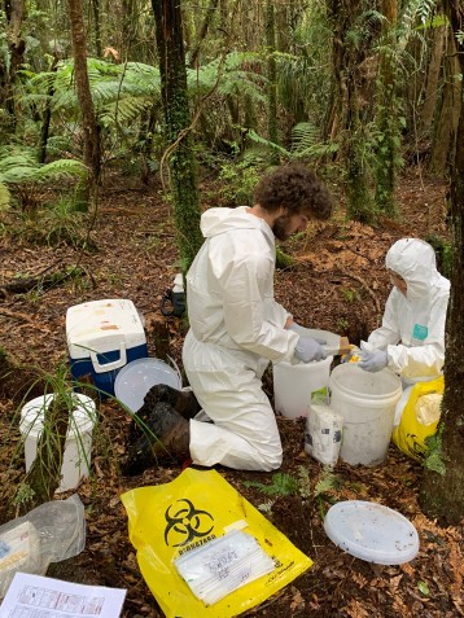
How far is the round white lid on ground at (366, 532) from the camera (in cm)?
204.7
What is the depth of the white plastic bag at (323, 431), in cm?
251.2
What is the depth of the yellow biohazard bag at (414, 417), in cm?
251.6
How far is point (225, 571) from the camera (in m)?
1.917
